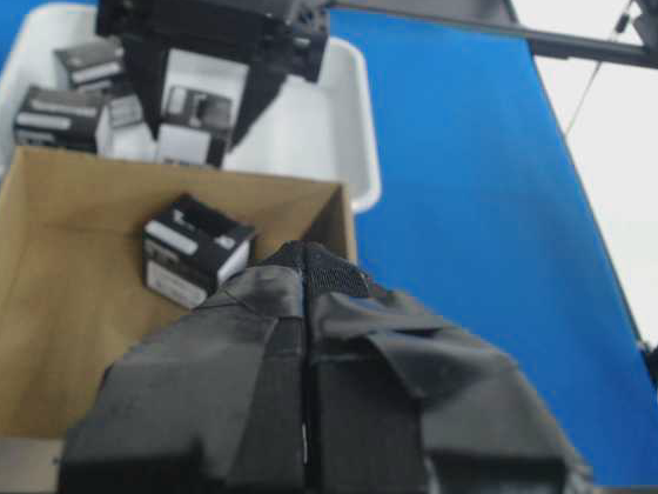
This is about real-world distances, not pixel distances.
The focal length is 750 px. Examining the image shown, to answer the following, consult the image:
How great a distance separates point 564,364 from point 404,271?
13.2cm

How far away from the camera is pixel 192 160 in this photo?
20.19 inches

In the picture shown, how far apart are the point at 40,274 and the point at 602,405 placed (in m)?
0.394

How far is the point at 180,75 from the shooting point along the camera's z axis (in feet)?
2.228

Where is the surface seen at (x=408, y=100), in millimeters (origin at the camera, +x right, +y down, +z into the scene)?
(76, -141, 720)

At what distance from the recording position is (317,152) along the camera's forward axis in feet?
2.110

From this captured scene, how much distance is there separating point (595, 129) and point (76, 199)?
1.661 feet

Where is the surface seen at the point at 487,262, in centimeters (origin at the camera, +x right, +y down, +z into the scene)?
(12.4, 1.2, 59.0)

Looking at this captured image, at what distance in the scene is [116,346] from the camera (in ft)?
1.565

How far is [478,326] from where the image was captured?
1.789 feet

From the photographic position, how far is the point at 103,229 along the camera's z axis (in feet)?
1.763

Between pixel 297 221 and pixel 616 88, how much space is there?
17.89 inches

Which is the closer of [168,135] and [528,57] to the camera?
[168,135]

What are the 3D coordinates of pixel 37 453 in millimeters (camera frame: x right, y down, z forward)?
(-143, 101, 364)

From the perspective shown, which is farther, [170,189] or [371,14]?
[371,14]

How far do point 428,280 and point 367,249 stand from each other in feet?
0.171

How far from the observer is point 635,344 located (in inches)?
22.11

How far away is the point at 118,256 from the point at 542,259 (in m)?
0.330

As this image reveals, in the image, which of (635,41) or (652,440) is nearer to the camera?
(652,440)

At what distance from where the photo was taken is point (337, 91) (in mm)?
691

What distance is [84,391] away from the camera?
1.484ft
